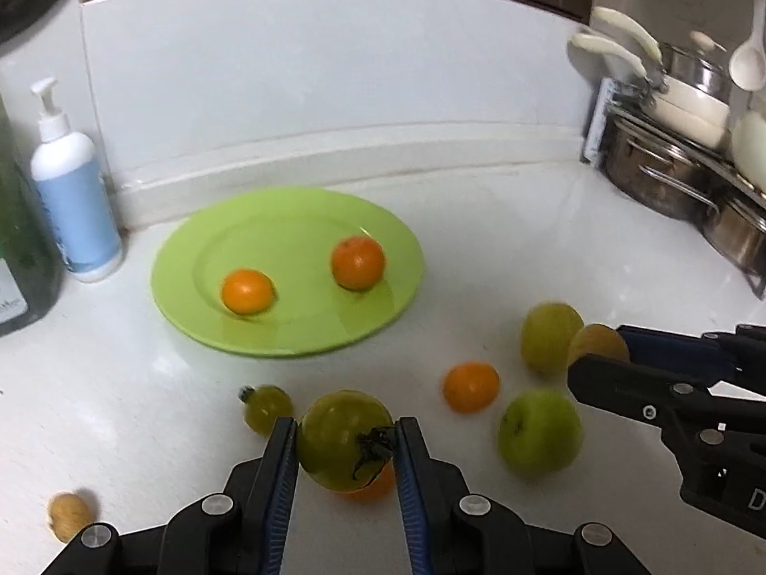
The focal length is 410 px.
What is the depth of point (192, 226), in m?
0.353
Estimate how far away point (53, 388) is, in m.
0.242
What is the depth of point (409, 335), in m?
0.291
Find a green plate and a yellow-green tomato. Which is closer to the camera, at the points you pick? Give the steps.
Green plate: at (284, 234), depth ≈ 36.9 cm
Yellow-green tomato: at (340, 454), depth ≈ 10.4 cm
Comparison: 10.4 < 36.9
Closer to the camera: yellow-green tomato
